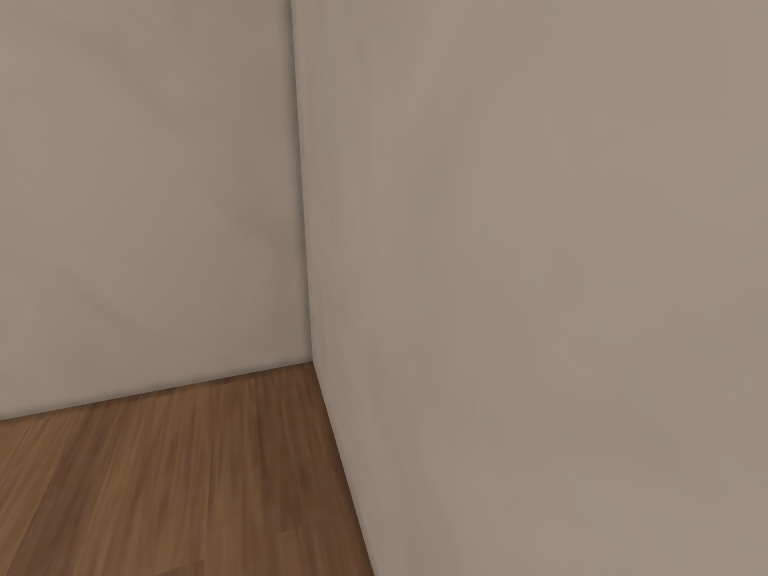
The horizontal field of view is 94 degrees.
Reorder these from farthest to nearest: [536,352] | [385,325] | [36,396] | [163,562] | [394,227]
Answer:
1. [36,396]
2. [163,562]
3. [385,325]
4. [394,227]
5. [536,352]

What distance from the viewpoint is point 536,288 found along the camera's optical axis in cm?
21.4

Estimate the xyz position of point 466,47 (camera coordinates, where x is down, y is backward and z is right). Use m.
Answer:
(-0.168, -0.249, 0.058)

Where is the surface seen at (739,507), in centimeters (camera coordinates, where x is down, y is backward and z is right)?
(8.1, -13.1, 13.1)

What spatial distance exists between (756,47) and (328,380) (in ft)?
3.473

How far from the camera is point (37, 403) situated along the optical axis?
3.630 ft

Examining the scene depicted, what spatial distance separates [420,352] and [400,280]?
8.8 cm

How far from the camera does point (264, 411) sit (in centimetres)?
117.0

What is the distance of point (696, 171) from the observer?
5.15 inches

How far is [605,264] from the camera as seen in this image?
170 mm

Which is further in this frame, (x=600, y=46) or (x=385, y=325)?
(x=385, y=325)

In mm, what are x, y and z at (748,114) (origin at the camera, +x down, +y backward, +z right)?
(-56, -116, 119)

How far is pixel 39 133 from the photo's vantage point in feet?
2.697

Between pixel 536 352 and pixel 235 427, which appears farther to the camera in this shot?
pixel 235 427

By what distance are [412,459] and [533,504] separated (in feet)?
0.779

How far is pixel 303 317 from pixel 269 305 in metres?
0.132

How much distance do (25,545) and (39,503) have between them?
0.104 metres

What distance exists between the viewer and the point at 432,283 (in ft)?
1.125

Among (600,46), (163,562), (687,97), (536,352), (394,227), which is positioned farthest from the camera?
(163,562)

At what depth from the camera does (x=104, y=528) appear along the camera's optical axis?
841 mm

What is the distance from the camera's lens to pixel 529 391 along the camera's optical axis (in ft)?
0.760

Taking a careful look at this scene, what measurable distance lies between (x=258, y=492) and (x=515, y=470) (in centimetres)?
89.7

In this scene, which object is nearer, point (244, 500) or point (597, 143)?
point (597, 143)
